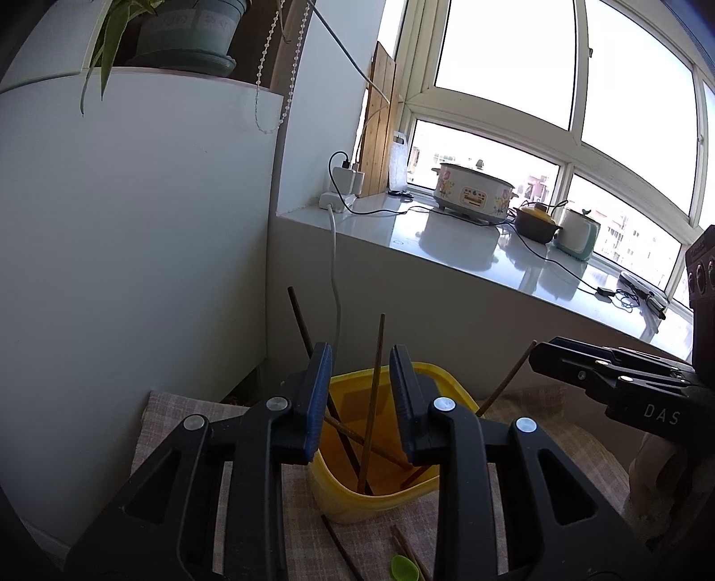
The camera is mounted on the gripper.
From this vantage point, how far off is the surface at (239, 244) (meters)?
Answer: 0.385 meters
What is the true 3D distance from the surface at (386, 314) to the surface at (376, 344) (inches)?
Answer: 2.4 inches
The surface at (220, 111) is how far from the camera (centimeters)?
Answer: 24.9 centimeters
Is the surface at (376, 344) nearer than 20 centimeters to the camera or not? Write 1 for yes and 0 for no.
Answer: 0
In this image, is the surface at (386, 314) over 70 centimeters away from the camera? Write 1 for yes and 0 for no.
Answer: 0
